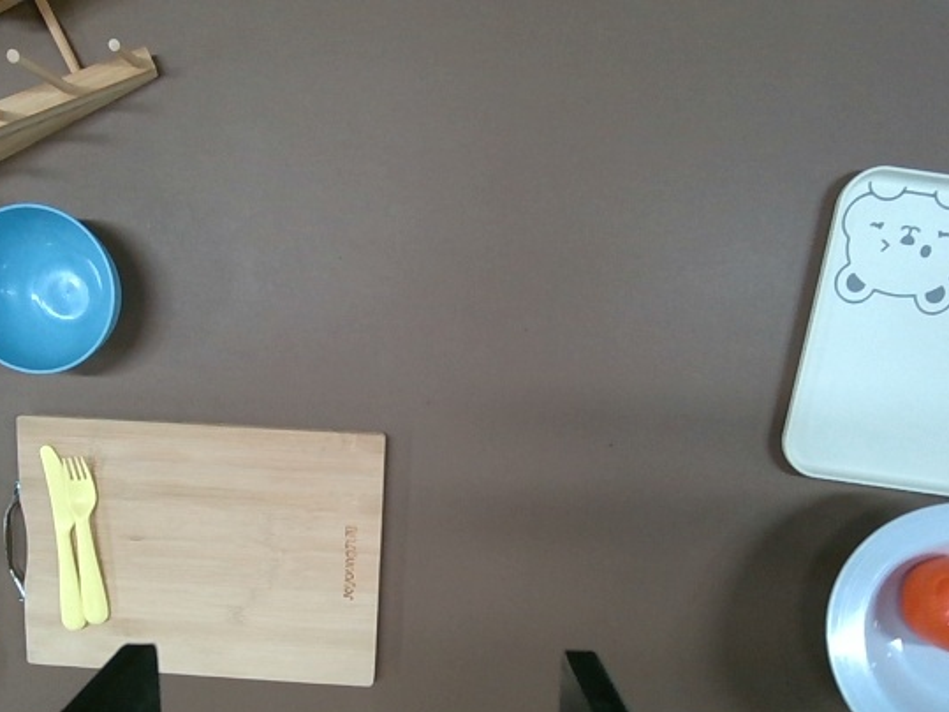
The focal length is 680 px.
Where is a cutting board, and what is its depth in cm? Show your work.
Location: (240, 536)
Edges: (27, 541), (379, 560)
Size in pixels = √((379 - 27)² + (560 - 541)²) = 353 px
Physical size ≈ 32.3 cm
Depth = focal length × physical size / size in pixels = 680 × 32.3 / 353 = 62.2 cm
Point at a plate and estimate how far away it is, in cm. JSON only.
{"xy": [900, 682], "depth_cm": 62.4}
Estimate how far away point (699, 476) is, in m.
0.61
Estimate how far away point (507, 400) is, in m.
0.60
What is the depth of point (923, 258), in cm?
57.6
